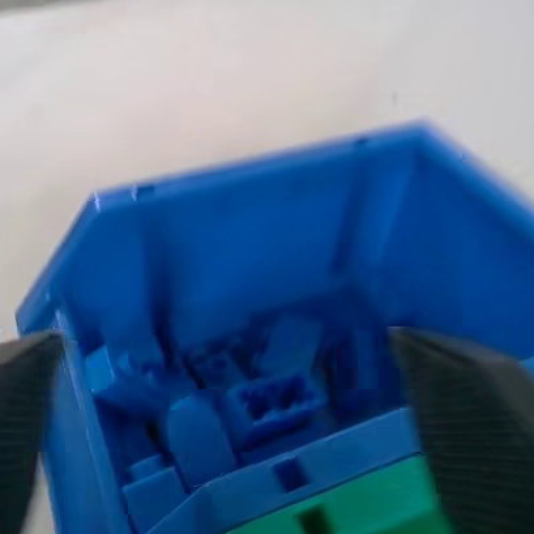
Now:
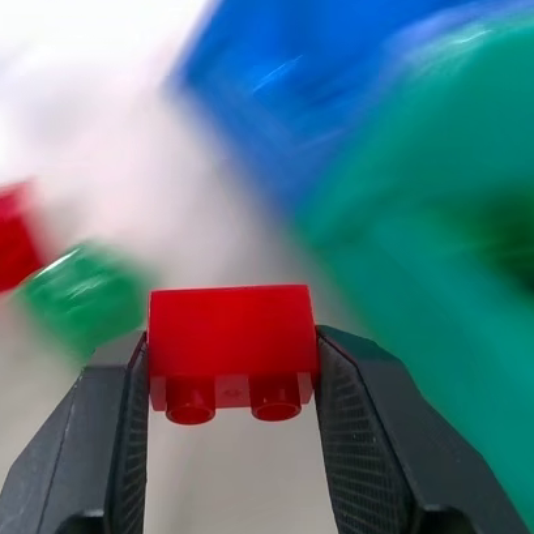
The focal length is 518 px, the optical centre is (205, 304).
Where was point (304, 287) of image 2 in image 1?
moved
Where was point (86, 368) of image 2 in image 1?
on the gripper
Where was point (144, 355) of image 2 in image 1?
on the gripper
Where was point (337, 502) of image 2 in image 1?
on the gripper
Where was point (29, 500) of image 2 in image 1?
on the gripper
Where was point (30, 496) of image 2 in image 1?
on the gripper
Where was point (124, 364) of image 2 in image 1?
on the gripper
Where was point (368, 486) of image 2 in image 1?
on the gripper
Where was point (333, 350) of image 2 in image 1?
on the gripper
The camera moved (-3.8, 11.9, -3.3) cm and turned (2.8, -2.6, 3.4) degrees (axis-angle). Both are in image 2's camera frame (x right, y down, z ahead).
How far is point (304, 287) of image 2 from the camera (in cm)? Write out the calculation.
In image 1: it moved, so can't triangulate
Estimated depth ≈ 9.7 cm
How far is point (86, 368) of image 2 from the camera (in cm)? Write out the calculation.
In image 1: it moves with the camera, so can't triangulate
Estimated depth ≈ 7.8 cm
